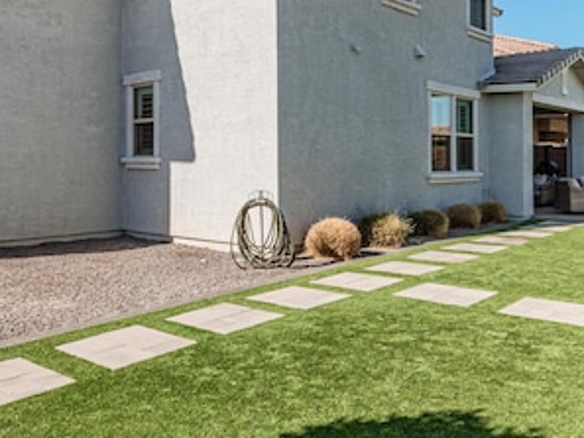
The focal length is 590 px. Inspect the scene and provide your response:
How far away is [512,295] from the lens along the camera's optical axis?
23.6 feet

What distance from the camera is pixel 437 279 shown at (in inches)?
319

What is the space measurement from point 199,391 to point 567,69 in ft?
51.7

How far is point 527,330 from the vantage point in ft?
19.0

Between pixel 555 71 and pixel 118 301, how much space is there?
506 inches

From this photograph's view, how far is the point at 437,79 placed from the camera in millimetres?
13728

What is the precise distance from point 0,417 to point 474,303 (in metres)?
4.96

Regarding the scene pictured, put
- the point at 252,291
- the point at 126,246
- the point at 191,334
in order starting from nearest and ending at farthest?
1. the point at 191,334
2. the point at 252,291
3. the point at 126,246

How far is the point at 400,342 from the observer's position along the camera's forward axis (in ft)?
17.8

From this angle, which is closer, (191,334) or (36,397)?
(36,397)

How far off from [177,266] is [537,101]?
35.8ft

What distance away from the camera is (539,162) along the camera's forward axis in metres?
22.1

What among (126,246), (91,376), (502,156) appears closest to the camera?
(91,376)

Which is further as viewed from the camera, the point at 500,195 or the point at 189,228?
the point at 500,195

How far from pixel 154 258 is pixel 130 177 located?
8.72 feet

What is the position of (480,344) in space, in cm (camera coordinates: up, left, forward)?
(-106, -158, 536)

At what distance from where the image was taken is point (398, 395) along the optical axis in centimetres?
424

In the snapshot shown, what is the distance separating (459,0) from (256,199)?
8.57 meters

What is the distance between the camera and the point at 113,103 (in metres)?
11.5

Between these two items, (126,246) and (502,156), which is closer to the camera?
(126,246)

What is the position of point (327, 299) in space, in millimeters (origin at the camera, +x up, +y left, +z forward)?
(-914, -375, 7019)

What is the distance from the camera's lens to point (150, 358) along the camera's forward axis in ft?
16.1

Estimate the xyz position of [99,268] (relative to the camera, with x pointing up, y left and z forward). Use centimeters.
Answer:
(-74, 296, 881)
